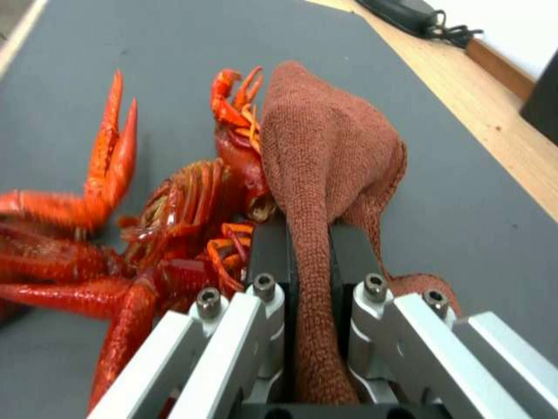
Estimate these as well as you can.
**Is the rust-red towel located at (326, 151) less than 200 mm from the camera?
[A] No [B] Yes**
[B]

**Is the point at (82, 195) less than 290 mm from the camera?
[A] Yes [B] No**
[A]

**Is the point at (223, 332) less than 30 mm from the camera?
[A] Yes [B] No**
[B]

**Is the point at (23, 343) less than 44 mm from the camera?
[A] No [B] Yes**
[A]

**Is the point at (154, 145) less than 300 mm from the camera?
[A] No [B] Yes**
[B]

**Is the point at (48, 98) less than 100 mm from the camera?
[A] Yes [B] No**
[B]

